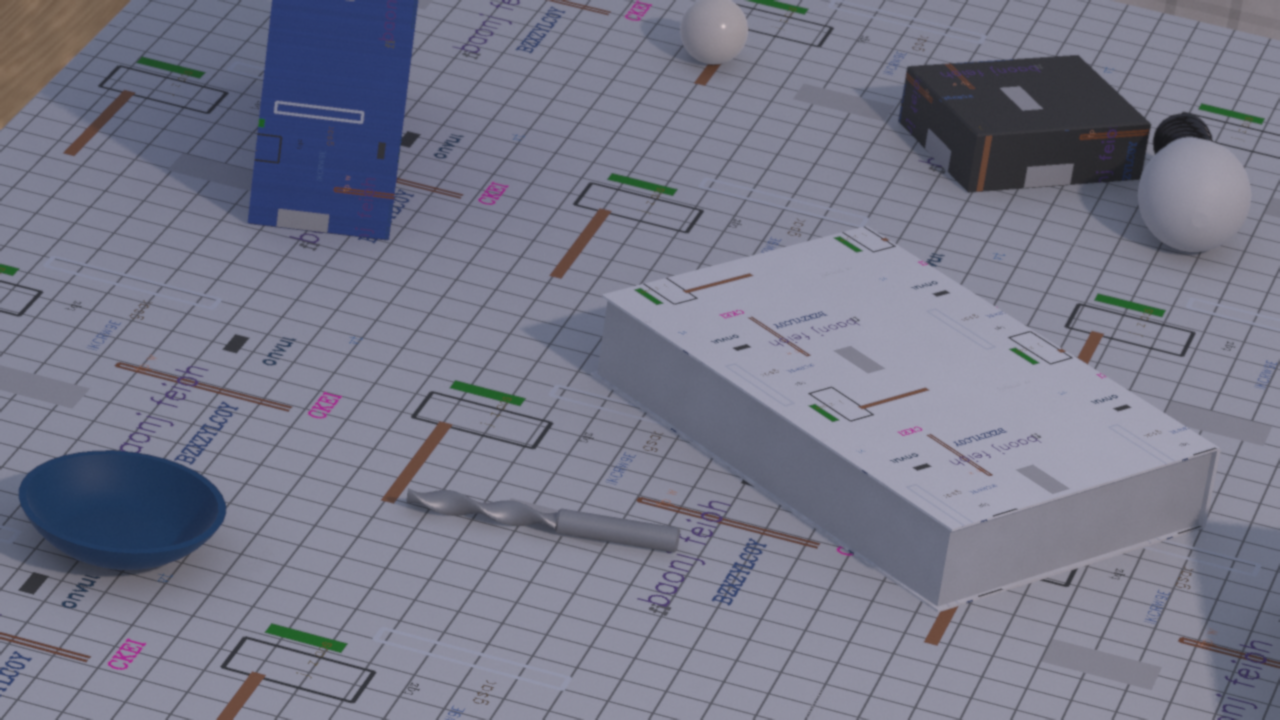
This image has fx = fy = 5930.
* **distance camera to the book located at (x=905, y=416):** 2.26 meters
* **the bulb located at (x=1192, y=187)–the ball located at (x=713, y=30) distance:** 0.24 meters
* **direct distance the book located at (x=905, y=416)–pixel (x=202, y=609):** 0.30 meters
